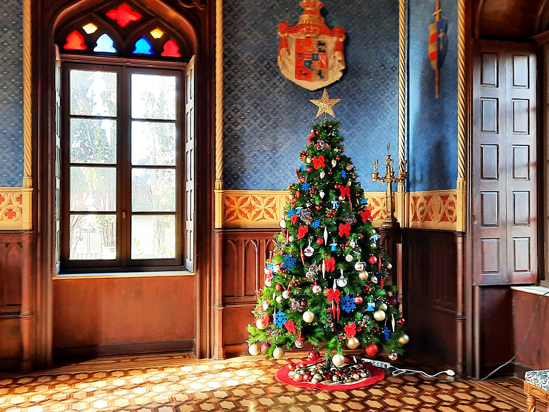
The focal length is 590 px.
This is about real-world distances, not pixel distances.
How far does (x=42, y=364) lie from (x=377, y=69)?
172 inches

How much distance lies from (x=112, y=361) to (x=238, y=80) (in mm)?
2959

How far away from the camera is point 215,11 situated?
5825 mm

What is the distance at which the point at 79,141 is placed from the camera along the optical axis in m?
6.02

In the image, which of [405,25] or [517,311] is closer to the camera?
[517,311]

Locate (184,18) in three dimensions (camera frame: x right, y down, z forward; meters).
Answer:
(-0.89, -1.85, 5.89)

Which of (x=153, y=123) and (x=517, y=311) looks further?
(x=153, y=123)

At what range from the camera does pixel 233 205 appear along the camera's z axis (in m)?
5.87

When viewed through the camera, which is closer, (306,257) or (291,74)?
(306,257)

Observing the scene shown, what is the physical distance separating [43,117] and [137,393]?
267 cm

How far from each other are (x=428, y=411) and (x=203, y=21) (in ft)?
13.5

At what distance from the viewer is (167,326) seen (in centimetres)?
598

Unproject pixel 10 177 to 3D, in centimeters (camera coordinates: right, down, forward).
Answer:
(-239, -26, 545)

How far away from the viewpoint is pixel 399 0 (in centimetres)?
619

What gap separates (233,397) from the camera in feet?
14.8

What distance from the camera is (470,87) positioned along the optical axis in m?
5.11

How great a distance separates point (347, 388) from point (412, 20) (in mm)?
3748

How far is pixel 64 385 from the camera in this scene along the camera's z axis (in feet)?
16.1

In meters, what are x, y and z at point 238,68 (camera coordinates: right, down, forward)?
(-0.36, -1.36, 5.88)

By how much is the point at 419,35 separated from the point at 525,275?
2581mm

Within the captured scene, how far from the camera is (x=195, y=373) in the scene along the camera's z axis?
5223mm
